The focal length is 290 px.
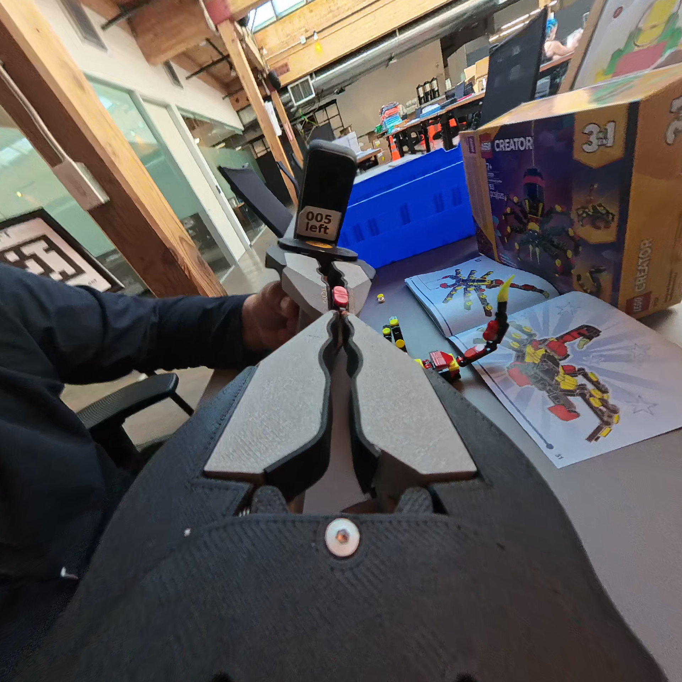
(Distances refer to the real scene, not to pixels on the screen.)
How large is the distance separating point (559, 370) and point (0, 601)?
458mm

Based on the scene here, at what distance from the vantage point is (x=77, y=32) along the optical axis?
290.5 centimetres

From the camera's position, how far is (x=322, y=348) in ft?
0.35

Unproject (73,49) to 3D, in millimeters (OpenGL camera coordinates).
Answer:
(-2610, 2846, -2790)

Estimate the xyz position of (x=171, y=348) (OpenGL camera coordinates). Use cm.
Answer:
(-22.8, -1.0, -38.4)

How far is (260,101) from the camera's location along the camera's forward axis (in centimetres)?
427.3

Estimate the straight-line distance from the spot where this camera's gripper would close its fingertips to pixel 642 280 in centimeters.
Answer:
20.5

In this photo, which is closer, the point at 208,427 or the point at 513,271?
the point at 208,427

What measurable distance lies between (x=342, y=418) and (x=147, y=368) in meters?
0.33

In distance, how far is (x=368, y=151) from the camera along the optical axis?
109.08 inches

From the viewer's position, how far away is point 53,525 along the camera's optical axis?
26.8 centimetres

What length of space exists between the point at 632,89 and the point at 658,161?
0.135 ft

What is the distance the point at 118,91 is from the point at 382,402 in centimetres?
517.9

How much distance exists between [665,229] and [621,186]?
0.04m

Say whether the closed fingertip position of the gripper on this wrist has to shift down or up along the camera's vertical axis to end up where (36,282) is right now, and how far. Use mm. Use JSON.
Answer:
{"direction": "up", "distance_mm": 54}

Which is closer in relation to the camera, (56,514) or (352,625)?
(352,625)

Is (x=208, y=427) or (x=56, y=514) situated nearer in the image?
(x=208, y=427)

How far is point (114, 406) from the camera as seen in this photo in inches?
20.04

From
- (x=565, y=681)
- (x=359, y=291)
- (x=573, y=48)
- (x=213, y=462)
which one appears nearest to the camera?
(x=565, y=681)

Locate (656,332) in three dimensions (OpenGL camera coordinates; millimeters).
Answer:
(214, 6, -194)

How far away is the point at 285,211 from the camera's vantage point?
138.5 cm

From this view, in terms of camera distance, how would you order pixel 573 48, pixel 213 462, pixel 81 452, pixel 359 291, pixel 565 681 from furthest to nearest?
pixel 573 48 → pixel 81 452 → pixel 359 291 → pixel 213 462 → pixel 565 681

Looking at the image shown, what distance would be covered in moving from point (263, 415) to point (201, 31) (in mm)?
6025

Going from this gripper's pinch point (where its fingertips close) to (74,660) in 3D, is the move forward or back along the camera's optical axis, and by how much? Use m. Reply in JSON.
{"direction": "back", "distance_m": 0.114}

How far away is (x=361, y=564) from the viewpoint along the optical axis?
0.153 ft

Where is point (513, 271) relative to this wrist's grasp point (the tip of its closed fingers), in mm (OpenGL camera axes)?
(181, 59, -146)

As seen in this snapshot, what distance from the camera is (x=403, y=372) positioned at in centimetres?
9.4
